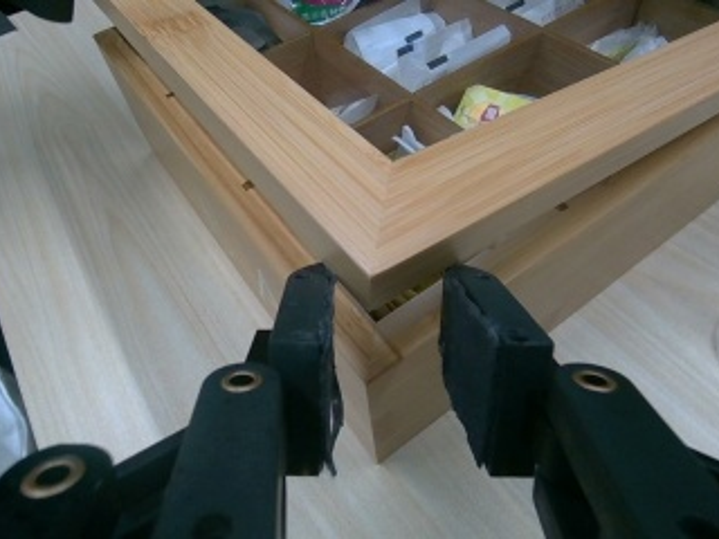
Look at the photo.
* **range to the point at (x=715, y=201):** 9.2 in
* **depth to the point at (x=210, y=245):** 9.7 in
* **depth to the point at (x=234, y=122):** 4.6 in
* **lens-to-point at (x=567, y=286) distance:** 6.8 in
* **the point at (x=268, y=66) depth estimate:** 5.7 in
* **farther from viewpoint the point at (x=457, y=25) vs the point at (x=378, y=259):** the point at (x=457, y=25)
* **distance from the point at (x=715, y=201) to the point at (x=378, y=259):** 8.9 in
